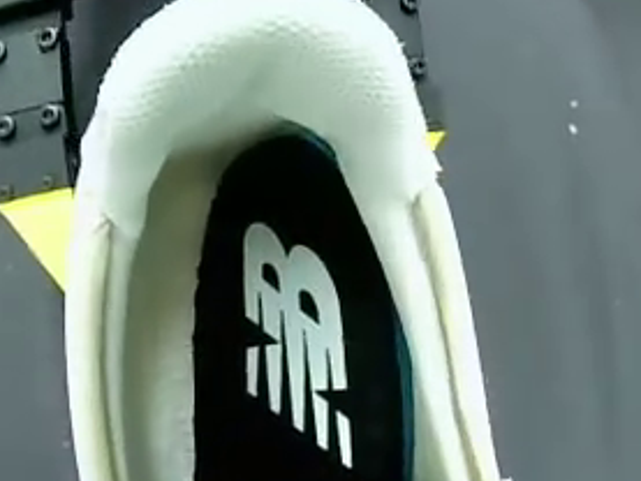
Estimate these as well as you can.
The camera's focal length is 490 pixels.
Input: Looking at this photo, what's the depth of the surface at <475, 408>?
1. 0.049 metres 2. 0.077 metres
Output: 2. 0.077 metres
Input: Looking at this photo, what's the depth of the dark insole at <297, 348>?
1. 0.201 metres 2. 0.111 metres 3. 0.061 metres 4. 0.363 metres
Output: 2. 0.111 metres
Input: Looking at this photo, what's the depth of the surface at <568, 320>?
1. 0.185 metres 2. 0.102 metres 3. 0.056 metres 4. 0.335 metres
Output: 1. 0.185 metres
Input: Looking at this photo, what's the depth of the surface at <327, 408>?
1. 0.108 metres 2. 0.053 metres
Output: 1. 0.108 metres
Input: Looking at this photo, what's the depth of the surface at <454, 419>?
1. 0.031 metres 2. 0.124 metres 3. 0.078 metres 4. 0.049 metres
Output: 3. 0.078 metres
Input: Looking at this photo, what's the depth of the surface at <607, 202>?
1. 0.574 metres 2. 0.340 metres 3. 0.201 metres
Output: 3. 0.201 metres
